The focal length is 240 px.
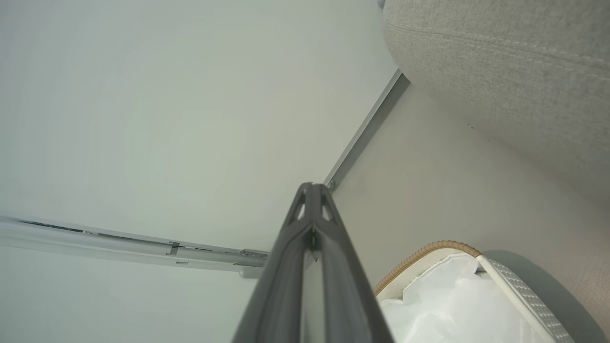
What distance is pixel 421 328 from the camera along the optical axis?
429mm

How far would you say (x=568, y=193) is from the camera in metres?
0.34

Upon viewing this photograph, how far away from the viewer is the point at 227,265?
0.88 metres

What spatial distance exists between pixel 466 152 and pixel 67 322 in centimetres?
105.3

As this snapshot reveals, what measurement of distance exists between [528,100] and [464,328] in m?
0.40

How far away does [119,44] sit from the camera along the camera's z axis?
1.600 ft

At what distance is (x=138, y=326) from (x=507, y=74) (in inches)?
35.83

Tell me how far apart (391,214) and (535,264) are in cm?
32.2

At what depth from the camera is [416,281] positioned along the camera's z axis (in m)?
0.41

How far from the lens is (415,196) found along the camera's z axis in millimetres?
597

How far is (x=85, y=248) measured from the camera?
70.7 centimetres

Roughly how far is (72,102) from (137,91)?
0.485 feet

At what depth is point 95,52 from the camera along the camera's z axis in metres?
0.48

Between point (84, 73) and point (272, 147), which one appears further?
point (272, 147)

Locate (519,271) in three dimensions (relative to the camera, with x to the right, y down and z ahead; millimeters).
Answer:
(354, 170, 373)

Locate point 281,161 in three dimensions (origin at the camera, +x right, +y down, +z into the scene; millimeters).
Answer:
(-76, -25, 783)

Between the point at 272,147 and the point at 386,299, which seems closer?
the point at 386,299

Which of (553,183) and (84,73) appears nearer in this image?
(553,183)

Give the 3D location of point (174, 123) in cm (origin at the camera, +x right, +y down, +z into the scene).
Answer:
(-35.0, -12.2, 62.4)

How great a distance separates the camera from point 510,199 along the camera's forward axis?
0.41 m

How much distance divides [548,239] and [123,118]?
2.960ft

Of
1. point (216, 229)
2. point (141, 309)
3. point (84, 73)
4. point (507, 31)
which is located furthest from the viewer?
point (216, 229)

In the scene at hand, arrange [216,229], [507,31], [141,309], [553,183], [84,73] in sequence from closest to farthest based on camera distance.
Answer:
[507,31] → [553,183] → [84,73] → [141,309] → [216,229]
